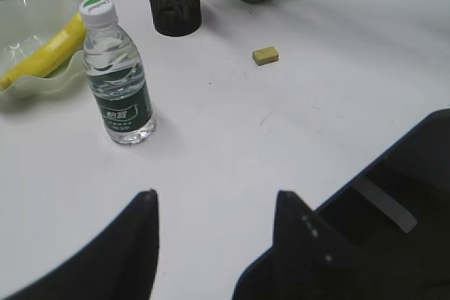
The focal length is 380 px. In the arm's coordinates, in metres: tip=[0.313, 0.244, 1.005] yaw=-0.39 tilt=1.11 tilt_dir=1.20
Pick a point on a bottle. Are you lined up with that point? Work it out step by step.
Bottle: pixel (113, 61)
Spot straight below the gripper: below the image
Gap right in the image ≈ -0.099 m
Gap up in the image ≈ 0.227 m
Image right, in the arm's axes = (cos(yaw), sin(yaw)) = (cos(-0.39), sin(-0.39)) = (0.925, -0.380)
Image up, in the arm's axes = (-sin(yaw), cos(yaw)) = (0.380, 0.925)
Move = gap right × image right + gap up × image up = -0.099 × (0.925, -0.380) + 0.227 × (0.380, 0.925) = (-0.005, 0.248) m
New position = tip + move = (0.313, 0.244) + (-0.005, 0.248) = (0.308, 0.492) m
Distance to move = √((-0.005)² + 0.248²) = 0.248 m
Lined up (within 0.02 m)? 0.248 ≥ 0.02, so no
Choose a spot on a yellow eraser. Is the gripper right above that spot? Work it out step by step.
Yellow eraser: pixel (265, 56)
Spot straight below the gripper: below the image
Gap right in the image ≈ 0.065 m
Gap up in the image ≈ 0.364 m
Image right, in the arm's axes = (cos(yaw), sin(yaw)) = (cos(-0.39), sin(-0.39)) = (0.925, -0.380)
Image up, in the arm's axes = (-sin(yaw), cos(yaw)) = (0.380, 0.925)
Move = gap right × image right + gap up × image up = 0.065 × (0.925, -0.380) + 0.364 × (0.380, 0.925) = (0.198, 0.312) m
New position = tip + move = (0.313, 0.244) + (0.198, 0.312) = (0.511, 0.556) m
Distance to move = √(0.198² + 0.312²) = 0.370 m
Lined up (within 0.02 m)? 0.370 ≥ 0.02, so no
